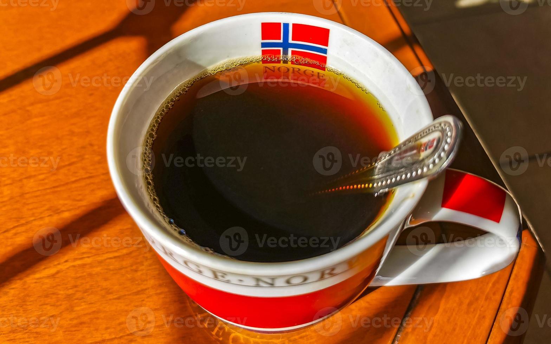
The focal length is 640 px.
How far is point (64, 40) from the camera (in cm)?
25.6
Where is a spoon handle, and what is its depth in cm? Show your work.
Position in the image: (406, 159)
Edge pixels: (317, 192), (460, 133)
Span in pixels = √((460 - 317)² + (192 - 133)²) = 155 px
Physical span ≈ 4.0 cm
Depth = focal length × physical span / span in pixels = 640 × 4.0 / 155 = 16.5 cm
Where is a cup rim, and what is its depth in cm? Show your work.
Position in the image: (252, 265)
Edge pixels: (107, 146), (411, 210)
Span in pixels = √((411 - 107)² + (210 - 146)²) = 311 px
Physical span ≈ 7.2 cm
Depth = focal length × physical span / span in pixels = 640 × 7.2 / 311 = 14.8 cm
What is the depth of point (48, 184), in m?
0.216
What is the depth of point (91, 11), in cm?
27.0
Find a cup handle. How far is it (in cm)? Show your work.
Position in the image: (461, 253)
Edge pixels: (369, 285), (512, 197)
Span in pixels = √((512 - 369)² + (285 - 197)²) = 168 px
Physical span ≈ 4.8 cm
Depth = focal length × physical span / span in pixels = 640 × 4.8 / 168 = 18.3 cm
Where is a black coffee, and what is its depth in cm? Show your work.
Position in the image: (265, 159)
Edge pixels: (146, 170), (393, 146)
Span in pixels = √((393 - 146)² + (170 - 146)²) = 248 px
Physical span ≈ 8.1 cm
Depth = focal length × physical span / span in pixels = 640 × 8.1 / 248 = 20.9 cm
